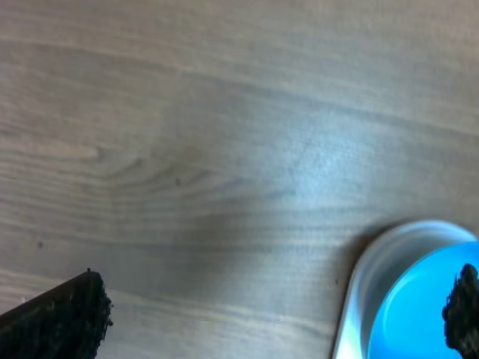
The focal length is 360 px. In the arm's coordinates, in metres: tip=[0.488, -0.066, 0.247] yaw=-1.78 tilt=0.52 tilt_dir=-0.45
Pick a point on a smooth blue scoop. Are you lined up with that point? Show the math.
Smooth blue scoop: at (407, 342)
Going straight down, the gripper lands at: (248, 214)
Gap right in the picture ≈ 0.142 m
Gap up in the picture ≈ -0.112 m
Picture right, in the arm's axes = (cos(yaw), sin(yaw)) = (cos(-1.78), sin(-1.78)) = (-0.208, -0.978)
Picture up, in the arm's axes = (-sin(yaw), cos(yaw)) = (0.978, -0.208)
Move = gap right · picture right + gap up · picture up = 0.142 · (-0.208, -0.978) + (-0.112) · (0.978, -0.208) = (-0.139, -0.116) m
Target = tip + move = (0.488, -0.066) + (-0.139, -0.116) = (0.349, -0.182) m
Distance to move = √((-0.139)² + (-0.116)²) = 0.181 m
Lined up (within 0.02 m)? 0.181 ≥ 0.02, so no
